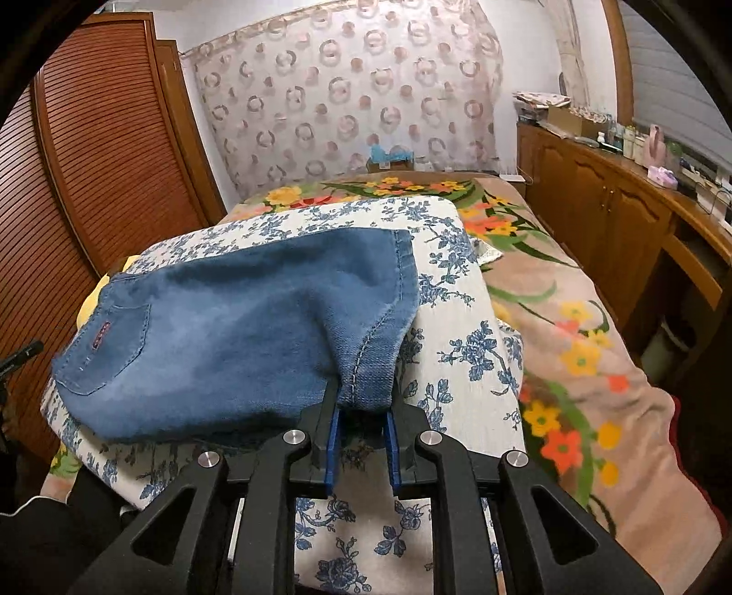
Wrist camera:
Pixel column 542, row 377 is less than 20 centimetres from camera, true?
No.
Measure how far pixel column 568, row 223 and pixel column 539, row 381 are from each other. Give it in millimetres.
1303
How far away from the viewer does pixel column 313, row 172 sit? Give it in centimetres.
197.4
